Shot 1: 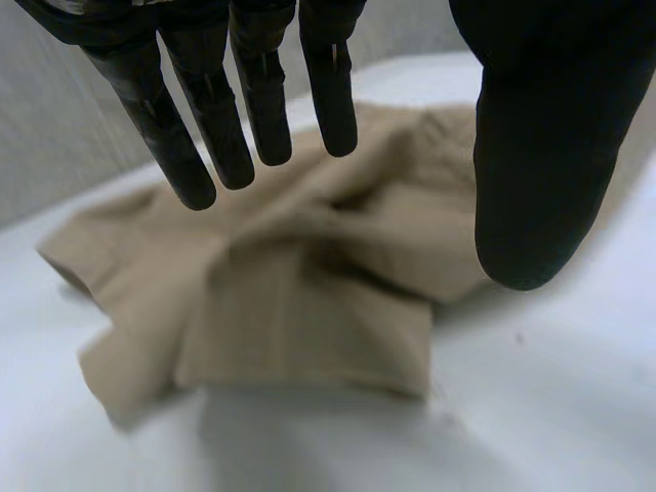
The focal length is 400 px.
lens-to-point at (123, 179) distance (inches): 26.4
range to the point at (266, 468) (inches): 6.9
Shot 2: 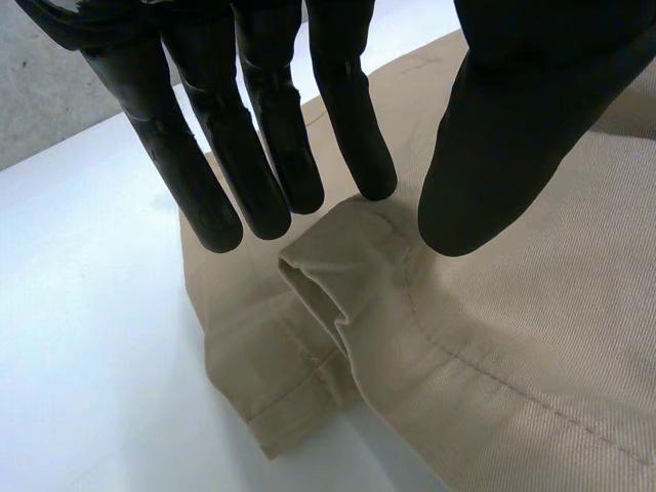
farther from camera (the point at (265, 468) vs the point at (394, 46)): point at (394, 46)
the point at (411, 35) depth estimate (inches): 19.4
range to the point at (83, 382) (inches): 8.6
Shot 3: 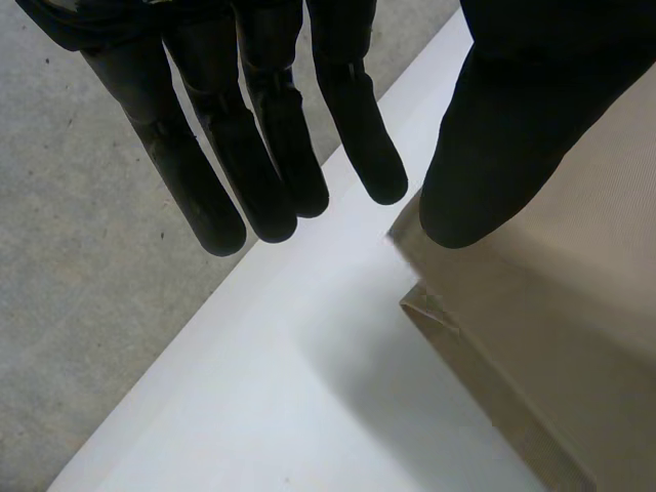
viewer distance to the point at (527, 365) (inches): 5.6
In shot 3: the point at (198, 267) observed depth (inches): 21.2
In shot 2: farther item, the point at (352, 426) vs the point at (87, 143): point at (87, 143)
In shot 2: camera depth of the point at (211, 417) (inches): 7.1
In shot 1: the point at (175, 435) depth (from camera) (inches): 7.9
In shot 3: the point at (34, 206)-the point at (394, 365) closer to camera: point at (394, 365)
